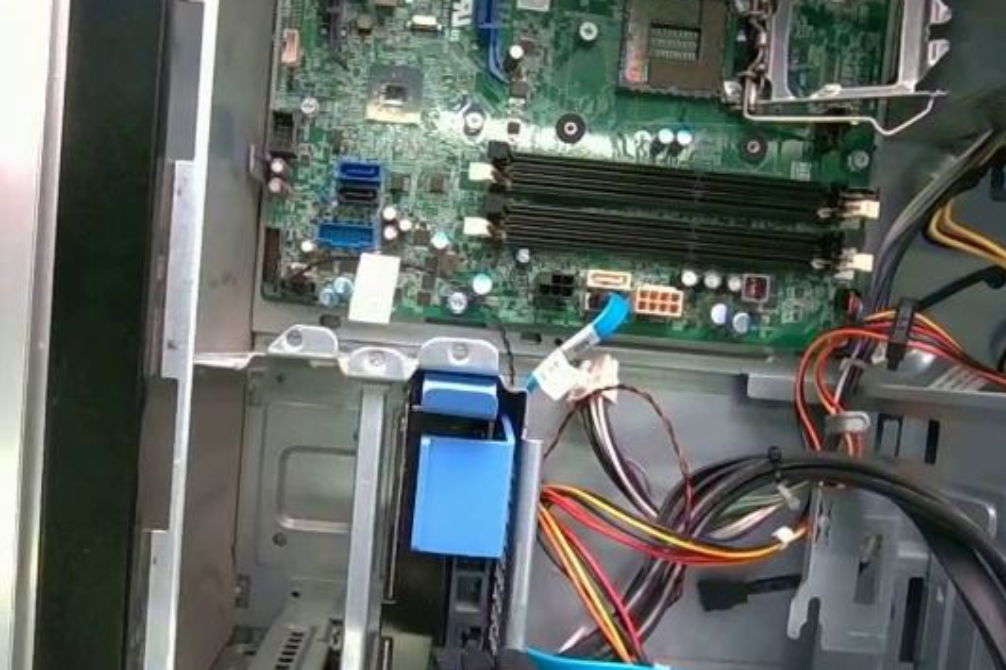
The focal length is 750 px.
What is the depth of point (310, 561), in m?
0.32
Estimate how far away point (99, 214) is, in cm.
14.5
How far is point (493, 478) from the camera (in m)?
0.17
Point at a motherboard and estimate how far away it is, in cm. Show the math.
Pixel: (510, 114)
Endpoints: (273, 101), (874, 143)
Apparent span = sqrt((874 - 273)^2 + (143 - 101)^2) = 602 px
Real span: about 24.3 cm
Distance from the camera = focal length * real span / apparent span = 750 * 24.3 / 602 = 30.3 cm
